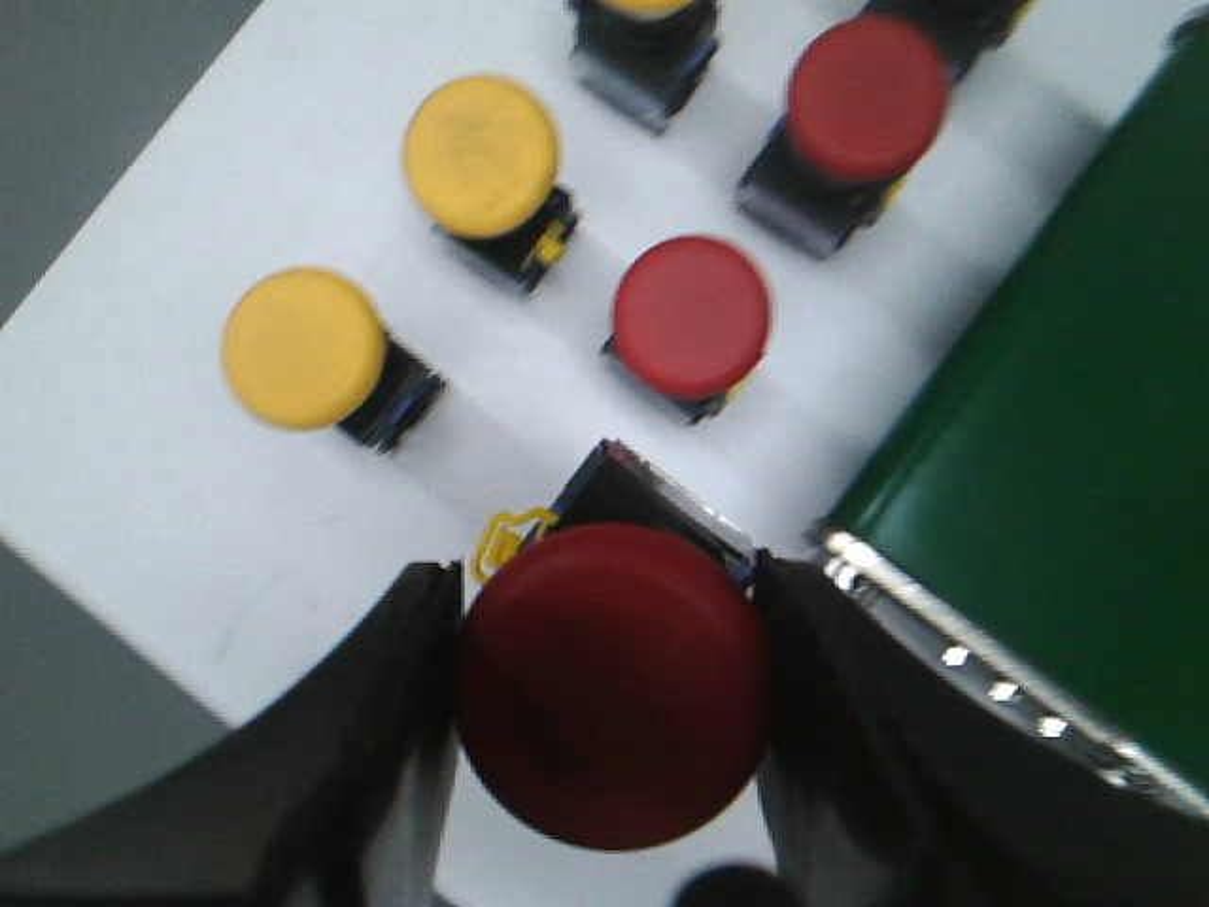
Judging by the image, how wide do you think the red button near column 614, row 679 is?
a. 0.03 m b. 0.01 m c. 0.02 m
a.
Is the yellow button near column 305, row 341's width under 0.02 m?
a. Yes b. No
b.
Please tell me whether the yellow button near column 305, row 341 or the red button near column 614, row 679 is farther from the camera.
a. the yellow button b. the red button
a.
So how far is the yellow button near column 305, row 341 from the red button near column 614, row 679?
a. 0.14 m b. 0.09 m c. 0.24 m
a.
